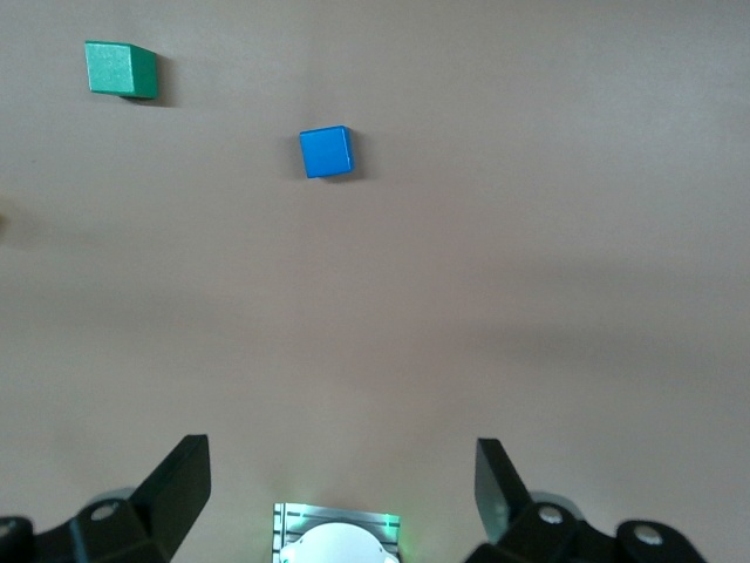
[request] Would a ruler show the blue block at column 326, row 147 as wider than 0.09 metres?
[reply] No.
